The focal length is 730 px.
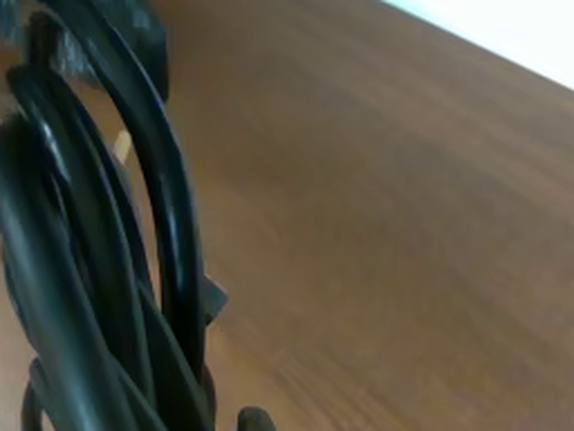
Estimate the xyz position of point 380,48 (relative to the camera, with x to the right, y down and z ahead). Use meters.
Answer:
(0.099, -0.183, 0.806)

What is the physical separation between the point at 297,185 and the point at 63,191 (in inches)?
23.28

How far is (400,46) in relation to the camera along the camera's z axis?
2.647 ft

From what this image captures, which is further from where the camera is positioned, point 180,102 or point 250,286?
point 180,102

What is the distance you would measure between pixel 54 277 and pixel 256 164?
24.52 inches

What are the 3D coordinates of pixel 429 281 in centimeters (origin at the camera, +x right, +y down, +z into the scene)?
(10.9, 5.1, 59.3)

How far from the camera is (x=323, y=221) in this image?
0.641 meters

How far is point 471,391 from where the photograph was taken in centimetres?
52.8

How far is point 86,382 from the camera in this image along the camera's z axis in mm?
72

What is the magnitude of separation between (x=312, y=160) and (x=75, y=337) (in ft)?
2.050

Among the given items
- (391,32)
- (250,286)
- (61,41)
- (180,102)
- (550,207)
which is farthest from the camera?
(391,32)

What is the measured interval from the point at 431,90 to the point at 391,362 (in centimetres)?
31.8

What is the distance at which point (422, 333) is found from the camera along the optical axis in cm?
56.1

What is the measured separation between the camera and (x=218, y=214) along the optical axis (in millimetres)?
654

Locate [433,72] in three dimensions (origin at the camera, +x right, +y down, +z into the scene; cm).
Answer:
(14.9, -14.8, 77.2)

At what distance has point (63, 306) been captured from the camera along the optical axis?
0.074 meters

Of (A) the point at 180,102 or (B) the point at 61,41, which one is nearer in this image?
(B) the point at 61,41

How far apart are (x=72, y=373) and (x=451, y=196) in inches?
23.80

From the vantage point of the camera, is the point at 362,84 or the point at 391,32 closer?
the point at 362,84

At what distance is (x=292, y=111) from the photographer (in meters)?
0.744

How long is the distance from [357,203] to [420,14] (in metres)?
0.299

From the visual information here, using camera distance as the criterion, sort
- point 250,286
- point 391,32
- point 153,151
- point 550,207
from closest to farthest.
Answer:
point 153,151, point 250,286, point 550,207, point 391,32

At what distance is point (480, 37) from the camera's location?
79.3cm
